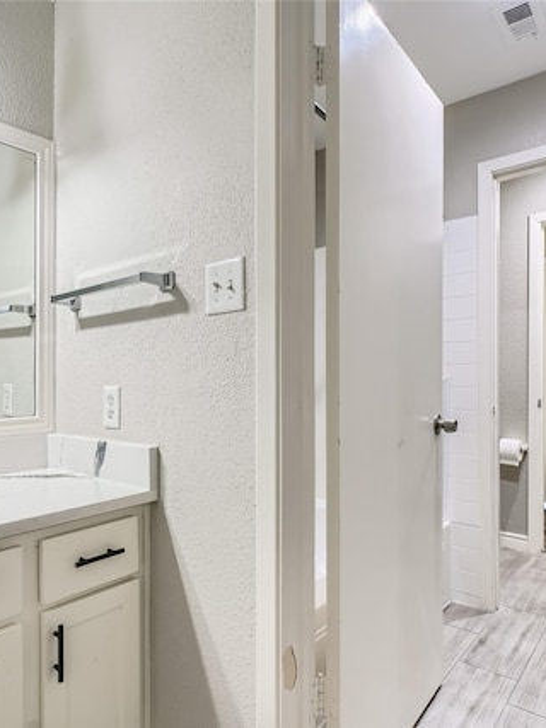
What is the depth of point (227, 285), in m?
1.013
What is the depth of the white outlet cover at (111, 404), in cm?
127.9
